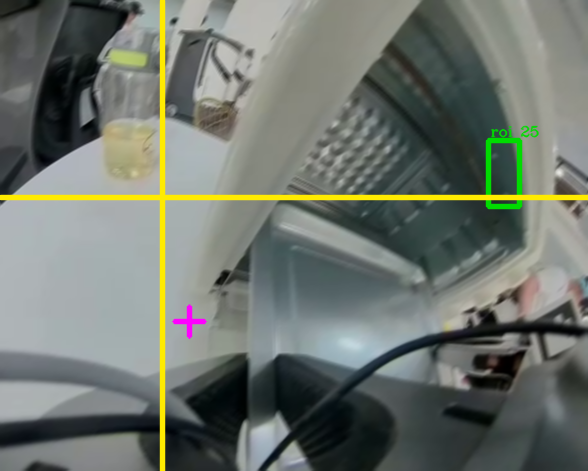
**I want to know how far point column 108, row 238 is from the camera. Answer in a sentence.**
It's about 13 centimetres away.

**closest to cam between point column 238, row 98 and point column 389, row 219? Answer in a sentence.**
The closer one is point column 389, row 219.

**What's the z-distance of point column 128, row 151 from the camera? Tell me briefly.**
Roughly 17 centimetres.

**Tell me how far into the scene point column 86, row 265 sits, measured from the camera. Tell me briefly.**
Looks like 11 centimetres.

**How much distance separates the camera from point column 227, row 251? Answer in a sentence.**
That's 11 centimetres.

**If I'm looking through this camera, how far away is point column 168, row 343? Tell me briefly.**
Estimated at 11 centimetres.

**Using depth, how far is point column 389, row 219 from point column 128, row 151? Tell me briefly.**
Around 46 centimetres, point to point.

